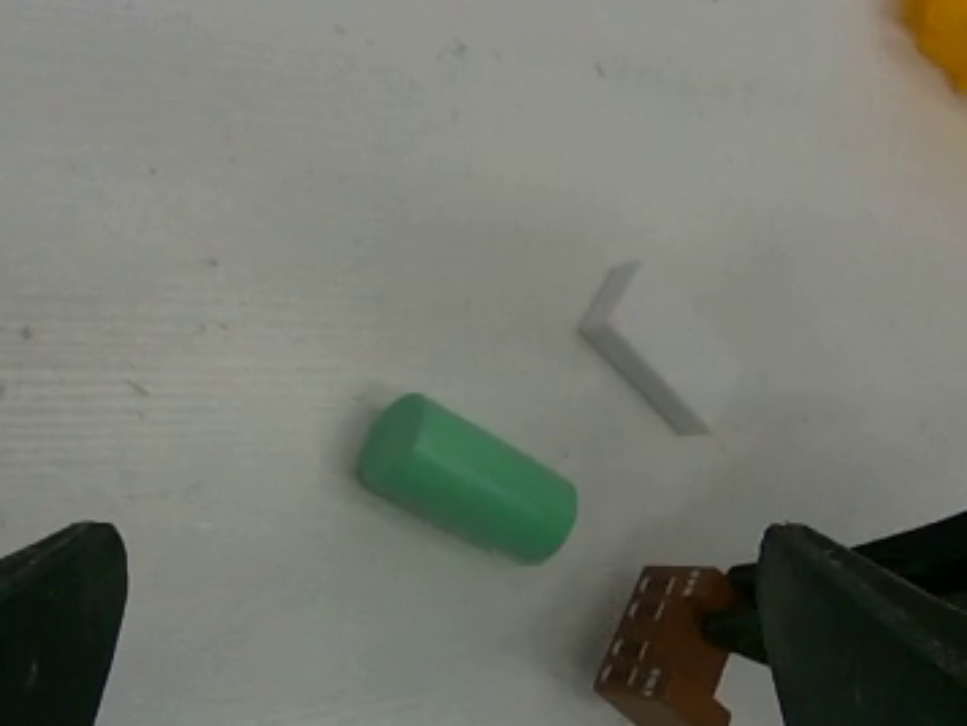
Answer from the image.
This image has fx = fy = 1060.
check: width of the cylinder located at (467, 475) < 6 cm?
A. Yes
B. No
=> A
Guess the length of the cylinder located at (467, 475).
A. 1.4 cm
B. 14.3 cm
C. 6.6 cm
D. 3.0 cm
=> C
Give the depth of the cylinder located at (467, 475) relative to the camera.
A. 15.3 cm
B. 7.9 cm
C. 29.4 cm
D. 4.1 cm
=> C
